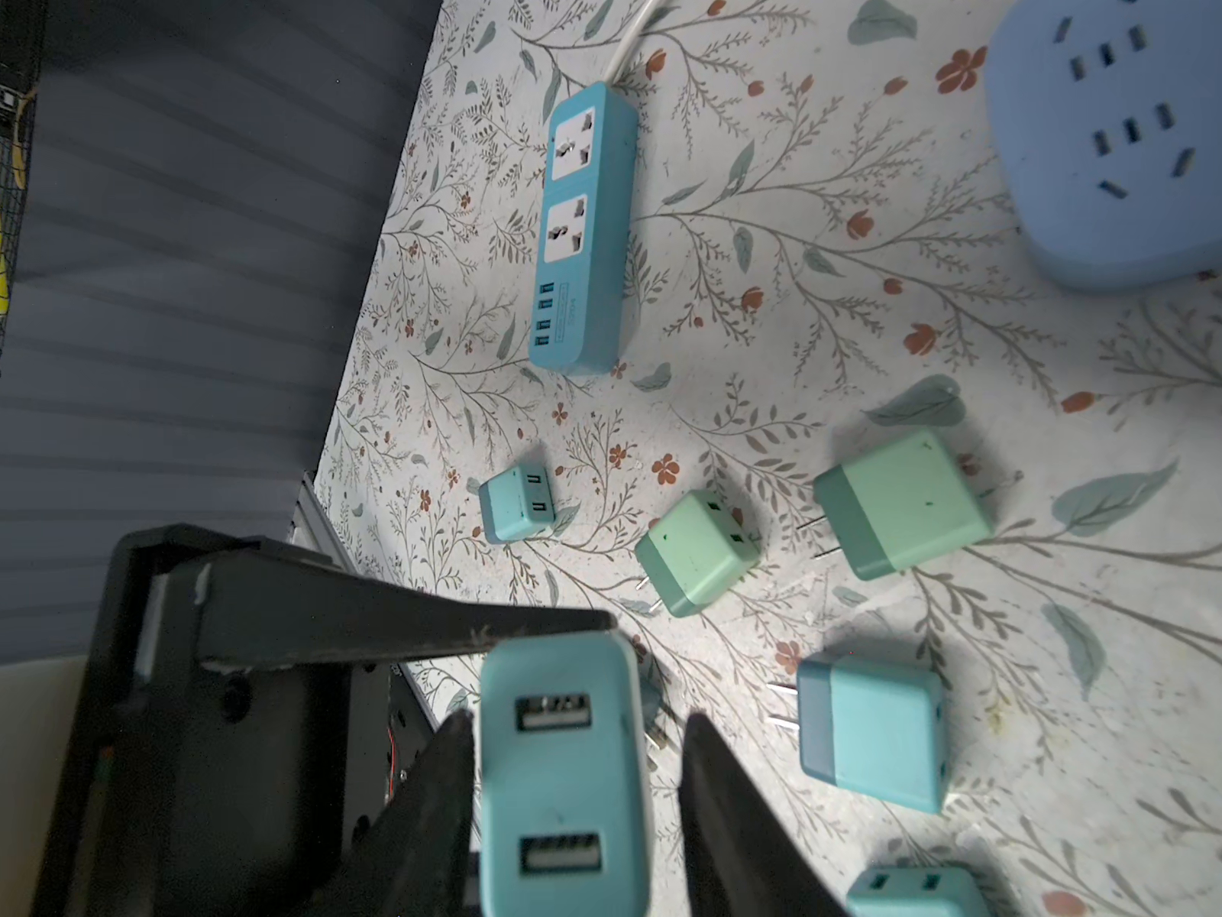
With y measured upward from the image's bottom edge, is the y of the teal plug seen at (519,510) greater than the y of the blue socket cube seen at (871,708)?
yes
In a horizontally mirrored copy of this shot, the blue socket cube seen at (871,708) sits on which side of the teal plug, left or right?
left
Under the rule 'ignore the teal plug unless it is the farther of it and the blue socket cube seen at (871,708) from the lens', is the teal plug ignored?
no
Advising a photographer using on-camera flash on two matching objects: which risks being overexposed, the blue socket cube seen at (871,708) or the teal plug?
the blue socket cube
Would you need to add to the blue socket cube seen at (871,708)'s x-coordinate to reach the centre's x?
no
